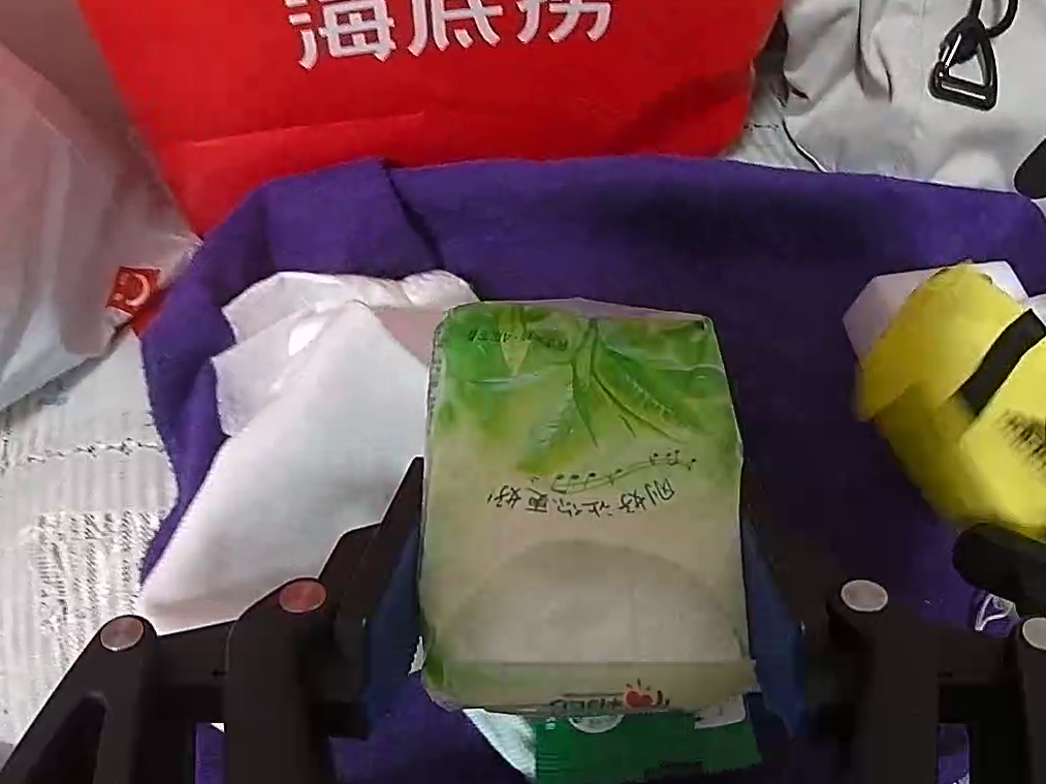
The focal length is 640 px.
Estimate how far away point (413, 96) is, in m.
0.189
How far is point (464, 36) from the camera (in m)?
0.175
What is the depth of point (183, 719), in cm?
6.1
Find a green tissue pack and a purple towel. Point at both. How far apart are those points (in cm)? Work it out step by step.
Green tissue pack: pixel (581, 441), depth ≈ 10.6 cm
Purple towel: pixel (771, 254), depth ≈ 23.5 cm
Gap across the image ≈ 8.6 cm
Depth gap = 23.5 - 10.6 = 12.9 cm
Total distance = sqrt(gap across the image^2 + depth gap^2) = sqrt(8.6^2 + 12.9^2) = 15.5 cm
